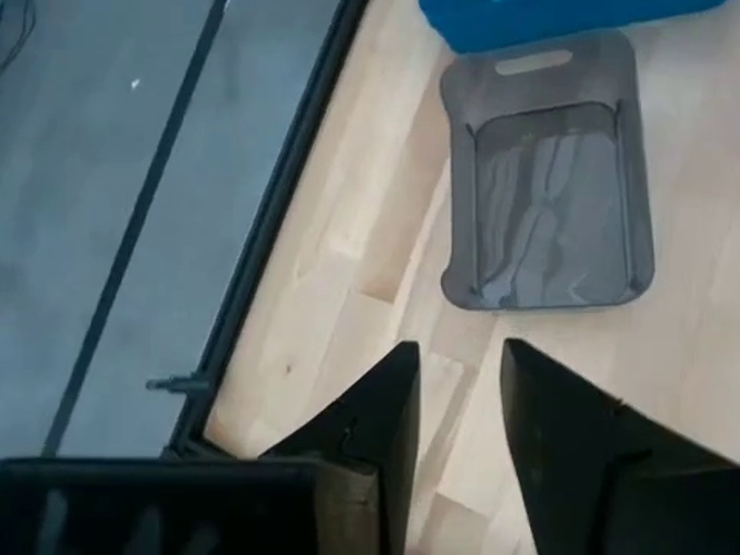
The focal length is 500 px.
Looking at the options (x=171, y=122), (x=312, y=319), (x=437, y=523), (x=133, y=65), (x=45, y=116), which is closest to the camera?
(x=437, y=523)

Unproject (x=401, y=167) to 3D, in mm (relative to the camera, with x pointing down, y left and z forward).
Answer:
(-105, -31, 477)

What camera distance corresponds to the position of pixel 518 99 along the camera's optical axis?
42.2 cm

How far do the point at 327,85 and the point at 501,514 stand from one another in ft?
1.433

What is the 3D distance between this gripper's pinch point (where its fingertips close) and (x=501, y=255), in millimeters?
327

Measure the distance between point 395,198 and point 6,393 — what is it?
2.209 metres

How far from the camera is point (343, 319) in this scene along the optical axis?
1.553 feet

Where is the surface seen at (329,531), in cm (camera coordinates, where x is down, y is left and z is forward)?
(2.0, 0.3, 4.0)

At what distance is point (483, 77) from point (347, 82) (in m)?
0.175

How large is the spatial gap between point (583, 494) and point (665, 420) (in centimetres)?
34.6

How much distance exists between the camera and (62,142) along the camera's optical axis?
221.4 cm

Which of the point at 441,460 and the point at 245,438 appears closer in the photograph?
the point at 441,460

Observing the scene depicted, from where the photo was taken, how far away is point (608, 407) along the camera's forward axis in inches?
2.80

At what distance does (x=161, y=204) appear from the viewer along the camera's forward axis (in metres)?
1.890

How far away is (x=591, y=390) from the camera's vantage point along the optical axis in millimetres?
79

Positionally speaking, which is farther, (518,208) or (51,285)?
(51,285)

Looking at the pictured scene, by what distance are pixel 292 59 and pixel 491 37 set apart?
146.7cm

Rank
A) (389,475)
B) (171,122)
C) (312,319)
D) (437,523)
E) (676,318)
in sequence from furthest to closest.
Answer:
(171,122)
(312,319)
(437,523)
(676,318)
(389,475)

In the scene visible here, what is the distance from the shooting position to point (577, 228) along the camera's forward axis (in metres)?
0.396

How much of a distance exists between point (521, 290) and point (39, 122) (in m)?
2.569

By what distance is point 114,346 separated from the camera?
1.858 m

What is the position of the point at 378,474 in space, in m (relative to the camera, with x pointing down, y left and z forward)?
(0.024, -0.001, 0.062)

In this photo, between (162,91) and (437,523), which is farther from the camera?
(162,91)

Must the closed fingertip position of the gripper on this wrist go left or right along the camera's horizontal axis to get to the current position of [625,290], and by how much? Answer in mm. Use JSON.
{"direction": "right", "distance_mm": 179}

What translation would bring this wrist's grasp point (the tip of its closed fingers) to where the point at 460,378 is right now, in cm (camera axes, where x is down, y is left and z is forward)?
(6.5, -5.8, 30.8)

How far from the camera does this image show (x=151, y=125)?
1994 millimetres

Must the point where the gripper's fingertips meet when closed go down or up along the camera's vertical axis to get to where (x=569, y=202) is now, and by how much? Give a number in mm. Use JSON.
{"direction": "up", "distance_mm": 82}
